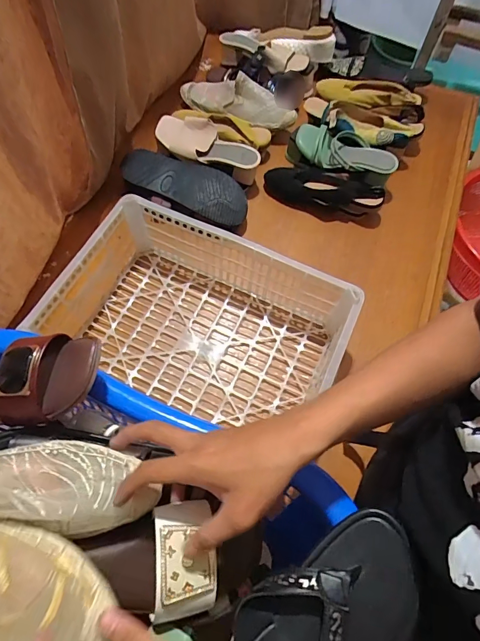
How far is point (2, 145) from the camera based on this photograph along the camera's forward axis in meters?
0.541

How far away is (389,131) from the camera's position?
0.820 m

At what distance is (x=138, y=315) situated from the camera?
2.382 ft

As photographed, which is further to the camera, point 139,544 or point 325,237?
point 325,237

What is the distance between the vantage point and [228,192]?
0.796m

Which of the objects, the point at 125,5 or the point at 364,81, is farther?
the point at 364,81

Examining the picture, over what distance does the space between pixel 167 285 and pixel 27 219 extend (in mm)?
256

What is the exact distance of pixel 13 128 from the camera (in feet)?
1.741

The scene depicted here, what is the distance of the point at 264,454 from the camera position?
0.324 meters

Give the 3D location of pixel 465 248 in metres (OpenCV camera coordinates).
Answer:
(0.565, -0.180, 0.978)

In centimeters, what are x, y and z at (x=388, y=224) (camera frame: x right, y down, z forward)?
(31.9, -20.5, 83.6)

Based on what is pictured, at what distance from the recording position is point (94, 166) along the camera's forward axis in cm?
73.1

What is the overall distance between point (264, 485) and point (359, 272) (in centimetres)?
60.1

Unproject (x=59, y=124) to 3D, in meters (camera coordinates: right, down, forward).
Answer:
(-0.295, -0.320, 0.640)

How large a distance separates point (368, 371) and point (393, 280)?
1.633 feet

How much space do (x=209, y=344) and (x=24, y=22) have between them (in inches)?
20.48

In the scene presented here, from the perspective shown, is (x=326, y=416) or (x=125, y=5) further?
(x=125, y=5)

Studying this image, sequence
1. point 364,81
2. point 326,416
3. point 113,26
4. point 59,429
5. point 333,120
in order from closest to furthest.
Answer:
point 326,416
point 59,429
point 113,26
point 333,120
point 364,81

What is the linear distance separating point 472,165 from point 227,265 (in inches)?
33.34

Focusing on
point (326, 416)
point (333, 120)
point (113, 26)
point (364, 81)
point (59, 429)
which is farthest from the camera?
point (364, 81)

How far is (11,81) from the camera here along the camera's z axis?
1.622 ft

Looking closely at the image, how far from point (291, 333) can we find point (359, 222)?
0.300 metres

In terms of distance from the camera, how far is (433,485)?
14.71 inches
